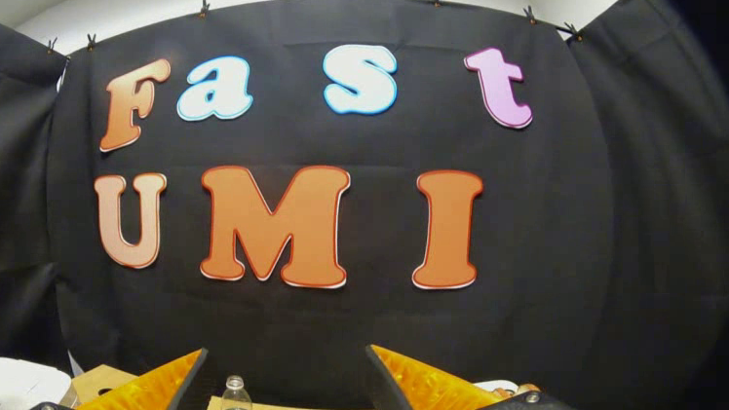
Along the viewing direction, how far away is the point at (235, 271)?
approx. 68.7 centimetres
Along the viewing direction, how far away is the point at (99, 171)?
approx. 72.8 centimetres
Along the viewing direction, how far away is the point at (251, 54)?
approx. 76.5 centimetres
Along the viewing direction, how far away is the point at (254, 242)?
approx. 69.5 centimetres
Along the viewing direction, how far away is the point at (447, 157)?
approx. 74.9 centimetres
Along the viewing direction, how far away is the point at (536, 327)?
approx. 69.5 centimetres
